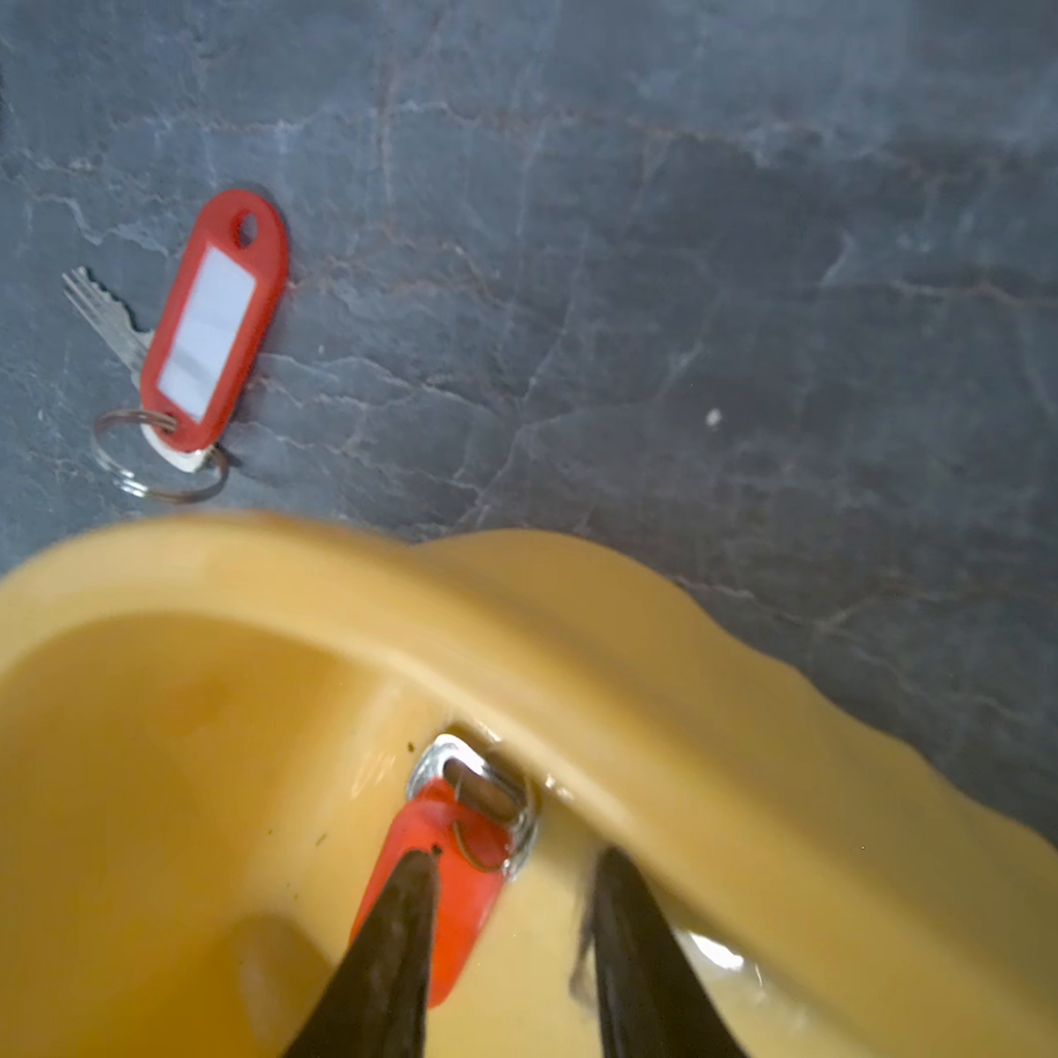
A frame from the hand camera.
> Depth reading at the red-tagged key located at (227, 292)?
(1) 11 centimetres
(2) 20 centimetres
(1)
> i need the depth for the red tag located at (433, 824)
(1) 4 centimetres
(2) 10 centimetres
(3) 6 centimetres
(2)
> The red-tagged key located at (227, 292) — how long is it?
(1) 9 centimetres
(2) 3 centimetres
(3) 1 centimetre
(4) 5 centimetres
(4)
